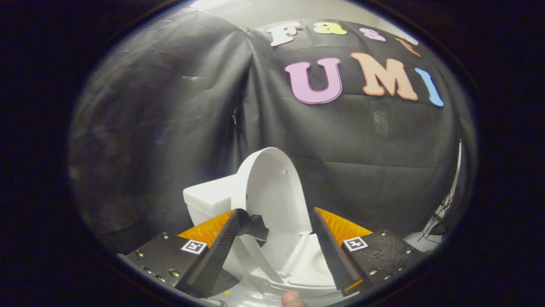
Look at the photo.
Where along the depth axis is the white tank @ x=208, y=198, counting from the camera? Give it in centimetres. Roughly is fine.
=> 22 centimetres
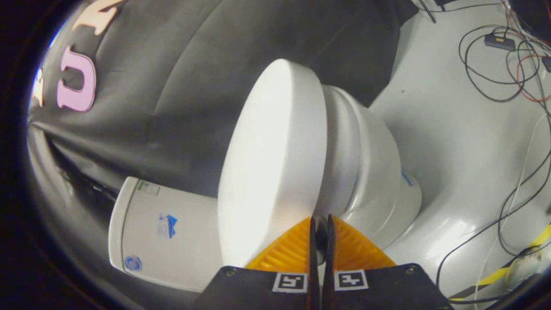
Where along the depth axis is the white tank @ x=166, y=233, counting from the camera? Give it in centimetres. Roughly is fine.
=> 38 centimetres
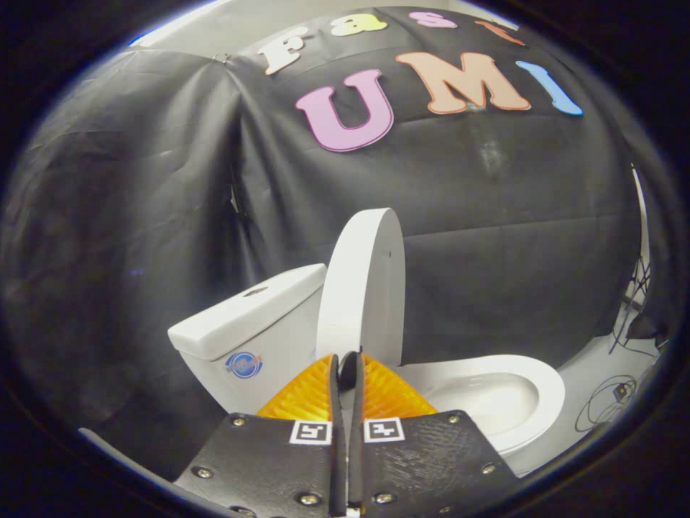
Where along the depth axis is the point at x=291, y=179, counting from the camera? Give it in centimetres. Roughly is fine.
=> 78 centimetres
